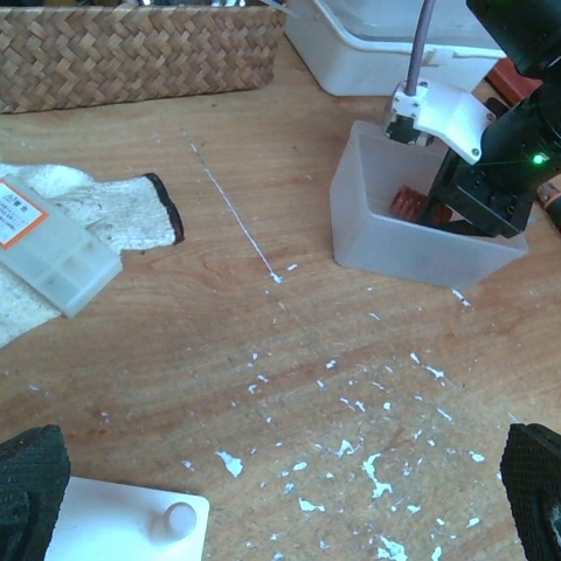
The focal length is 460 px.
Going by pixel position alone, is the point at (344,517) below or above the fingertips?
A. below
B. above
A. below
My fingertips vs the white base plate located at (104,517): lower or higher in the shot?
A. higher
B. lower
A. higher
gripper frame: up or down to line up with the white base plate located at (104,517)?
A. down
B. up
A. down
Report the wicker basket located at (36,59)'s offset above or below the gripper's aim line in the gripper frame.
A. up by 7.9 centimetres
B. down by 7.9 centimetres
A. up by 7.9 centimetres
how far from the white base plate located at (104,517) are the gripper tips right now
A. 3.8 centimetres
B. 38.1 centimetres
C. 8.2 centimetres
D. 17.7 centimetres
D. 17.7 centimetres
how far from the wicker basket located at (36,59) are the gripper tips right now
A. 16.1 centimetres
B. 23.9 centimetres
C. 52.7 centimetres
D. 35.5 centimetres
D. 35.5 centimetres
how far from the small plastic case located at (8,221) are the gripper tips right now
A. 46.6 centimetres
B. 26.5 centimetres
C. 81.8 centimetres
B. 26.5 centimetres
